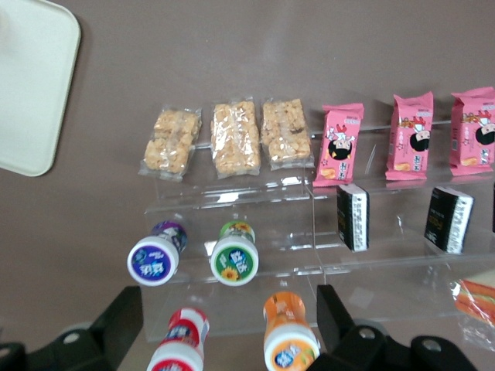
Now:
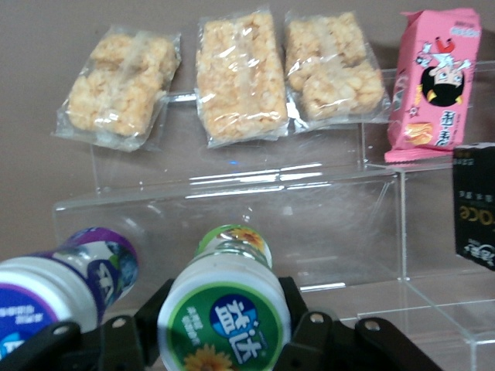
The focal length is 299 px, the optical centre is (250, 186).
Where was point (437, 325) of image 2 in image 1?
[349, 274]
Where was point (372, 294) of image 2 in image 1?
[311, 257]
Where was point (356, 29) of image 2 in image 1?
[299, 111]
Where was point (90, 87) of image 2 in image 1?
[155, 147]
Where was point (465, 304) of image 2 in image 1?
[365, 263]
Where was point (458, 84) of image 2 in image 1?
[348, 149]
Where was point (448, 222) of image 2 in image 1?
hidden
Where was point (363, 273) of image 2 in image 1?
[306, 245]
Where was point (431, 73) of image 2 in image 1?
[334, 143]
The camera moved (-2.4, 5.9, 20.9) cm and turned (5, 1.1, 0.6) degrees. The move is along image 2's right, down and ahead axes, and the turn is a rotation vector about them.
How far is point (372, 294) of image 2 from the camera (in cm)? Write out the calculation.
Same point in image 1: (311, 257)
Lens distortion: small
Without the rotation = (311, 257) rotated by (-5, -1.1, -0.6) degrees = (307, 284)
Parallax in x = 307 − 372 = -65 px
Pixels from centre = 307 − 250 = 57 px
Depth = (focal length × move right − pixels from centre × move ahead) / parallax = (299 × (-2.4) − 57 × 20.9) / (-65) = (-717.6 − 1191.3) / (-65) = -1908.9 / (-65) = 29.4 cm
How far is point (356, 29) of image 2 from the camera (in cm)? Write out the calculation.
Same point in image 1: (299, 111)
Lens distortion: small
Without the rotation = (299, 111) rotated by (-5, -1.1, -0.6) degrees = (292, 138)
Parallax in y = 138 − 29 = 109 px
Pixels from centre = 138 − 186 = -48 px
Depth = (focal length × move down − pixels from centre × move ahead) / parallax = (299 × 5.9 − (-48) × 20.9) / 109 = (1764.1 − (-1003.2)) / 109 = 2767.3 / 109 = 25.4 cm
